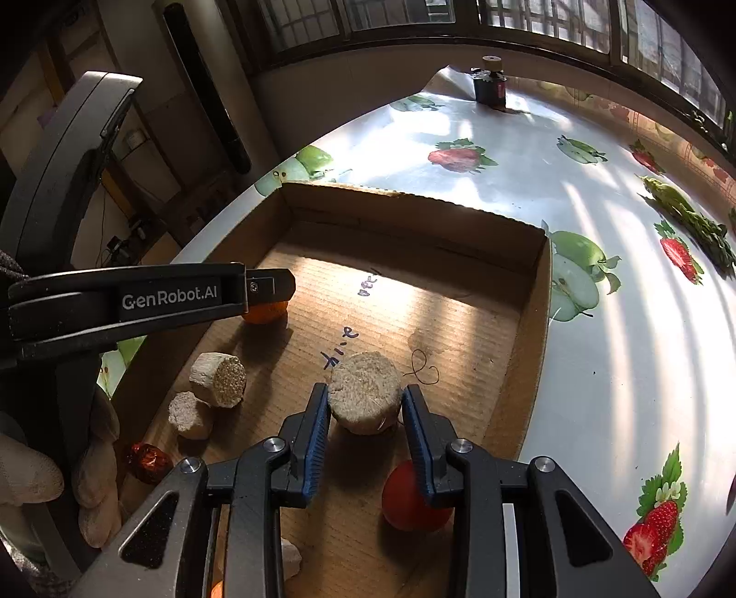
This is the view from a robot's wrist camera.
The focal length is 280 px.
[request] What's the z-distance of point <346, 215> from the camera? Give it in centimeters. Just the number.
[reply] 19.3
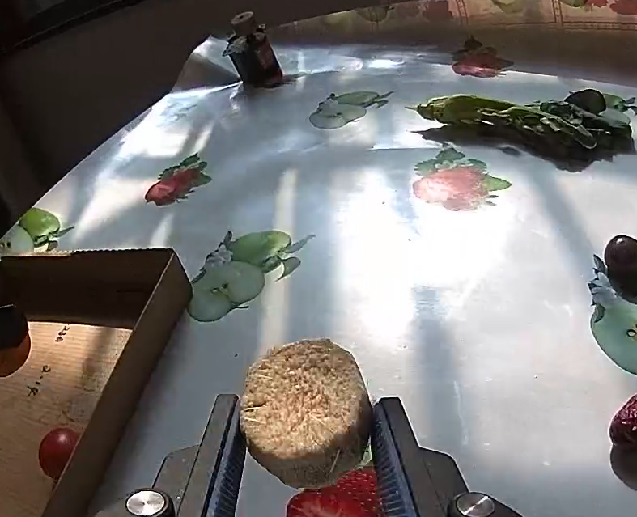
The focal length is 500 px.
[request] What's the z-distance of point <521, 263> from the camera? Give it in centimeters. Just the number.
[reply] 28.5
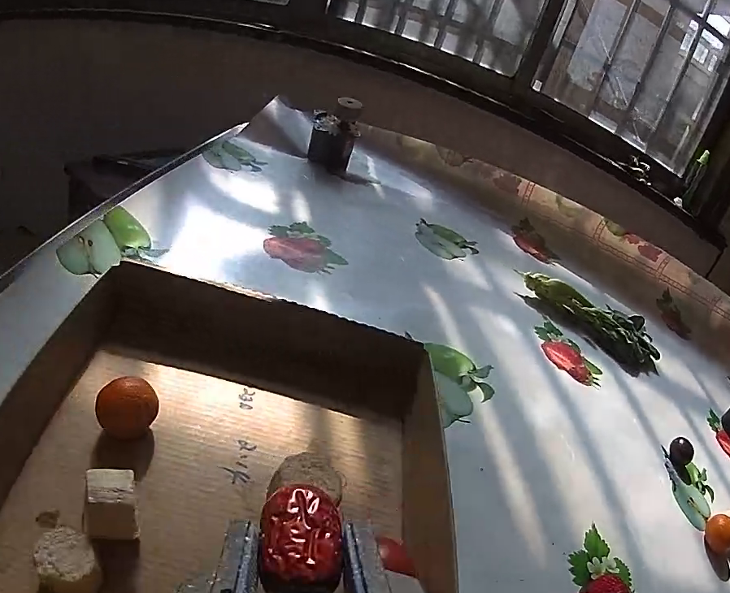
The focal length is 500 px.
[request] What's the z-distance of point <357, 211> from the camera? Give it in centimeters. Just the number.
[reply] 54.4
